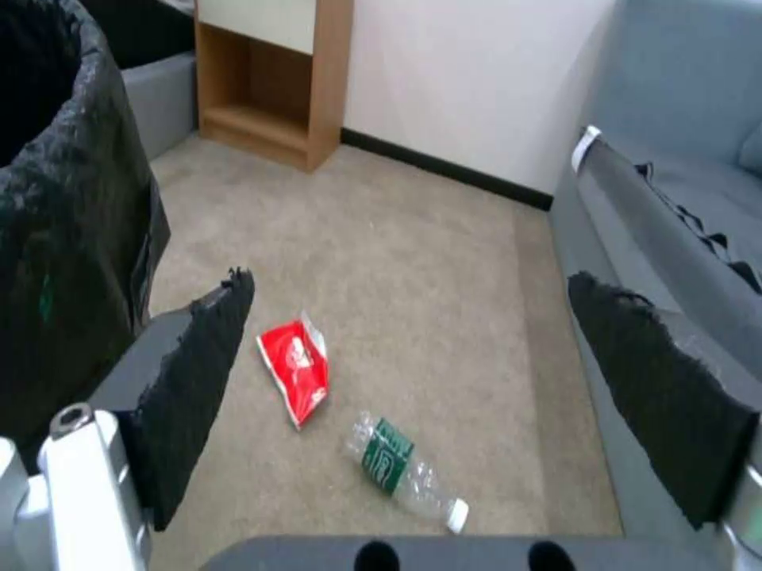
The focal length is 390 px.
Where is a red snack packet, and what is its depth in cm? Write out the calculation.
Position in the image: (295, 368)
Endpoints: (282, 325), (318, 404)
Apparent span = √((318 - 282)² + (404 - 325)²) = 87 px
Real span ≈ 14.6 cm
Distance from the camera = focal length × real span / apparent span = 390 × 14.6 / 87 = 65.4 cm
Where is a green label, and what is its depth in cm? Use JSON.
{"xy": [402, 470], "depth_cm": 52.2}
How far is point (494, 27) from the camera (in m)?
1.253
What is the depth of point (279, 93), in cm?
147.0
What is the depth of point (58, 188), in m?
0.213
